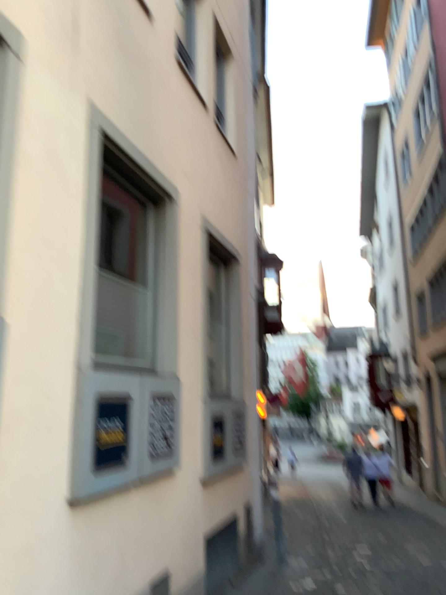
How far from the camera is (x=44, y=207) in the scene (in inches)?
104

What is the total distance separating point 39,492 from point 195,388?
2220mm

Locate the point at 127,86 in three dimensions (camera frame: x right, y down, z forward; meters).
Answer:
(-0.71, -1.55, 3.71)

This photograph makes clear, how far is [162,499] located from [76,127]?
2.75 metres

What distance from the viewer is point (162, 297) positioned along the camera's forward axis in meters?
4.15

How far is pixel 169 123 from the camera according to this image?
14.6 feet

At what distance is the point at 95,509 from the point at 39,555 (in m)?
0.50

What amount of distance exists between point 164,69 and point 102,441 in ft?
10.9

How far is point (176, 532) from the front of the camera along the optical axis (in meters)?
4.01

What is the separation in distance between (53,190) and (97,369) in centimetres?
109

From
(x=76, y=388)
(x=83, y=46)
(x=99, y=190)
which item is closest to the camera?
(x=76, y=388)

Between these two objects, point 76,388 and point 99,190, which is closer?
point 76,388

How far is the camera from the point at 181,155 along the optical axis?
4637 mm

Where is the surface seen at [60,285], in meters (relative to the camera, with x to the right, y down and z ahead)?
(-0.90, -0.03, 2.74)

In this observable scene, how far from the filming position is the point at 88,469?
2797 mm

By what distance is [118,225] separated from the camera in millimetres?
3914

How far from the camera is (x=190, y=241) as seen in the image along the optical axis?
4.69 meters

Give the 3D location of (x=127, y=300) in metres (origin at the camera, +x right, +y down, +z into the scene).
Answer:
(-0.75, 0.07, 3.93)

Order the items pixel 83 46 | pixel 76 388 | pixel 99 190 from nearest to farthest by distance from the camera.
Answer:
1. pixel 76 388
2. pixel 83 46
3. pixel 99 190

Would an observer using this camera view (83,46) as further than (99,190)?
No

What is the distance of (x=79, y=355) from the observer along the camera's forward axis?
9.22 ft

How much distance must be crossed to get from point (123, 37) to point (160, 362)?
2533 mm
